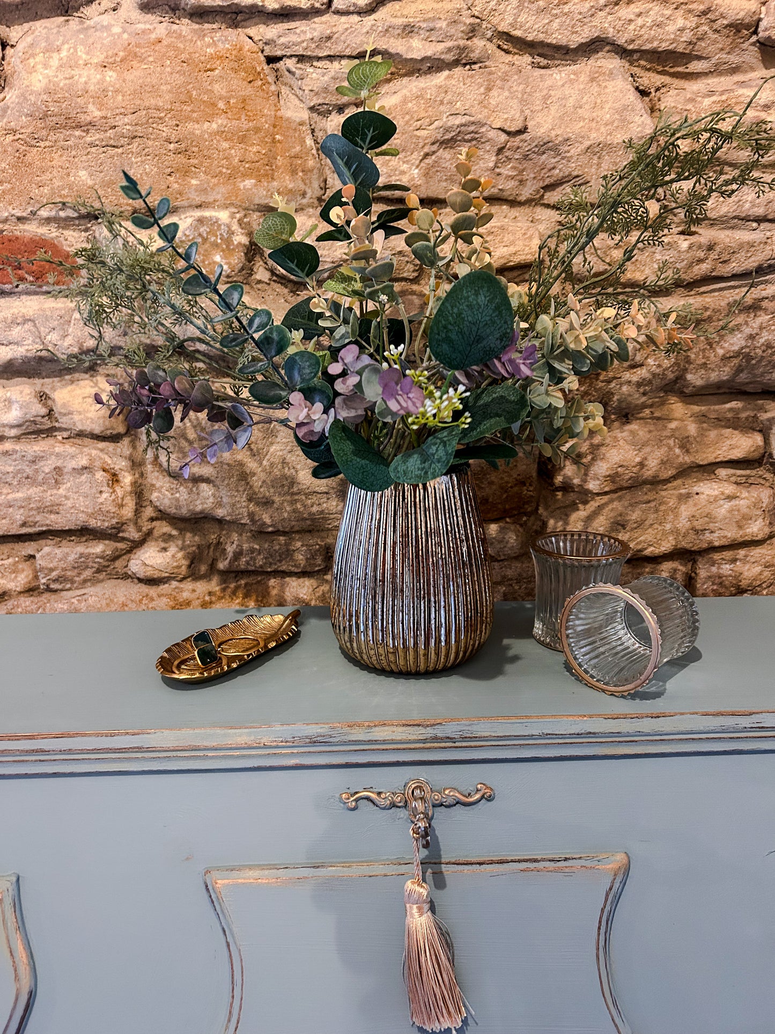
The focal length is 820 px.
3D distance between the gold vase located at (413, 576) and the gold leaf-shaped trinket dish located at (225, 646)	16.7 cm
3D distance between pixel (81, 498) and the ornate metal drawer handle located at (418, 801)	40.9 cm
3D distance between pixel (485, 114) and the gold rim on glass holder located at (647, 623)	43.5 cm
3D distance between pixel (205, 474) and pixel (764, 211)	52.8 cm
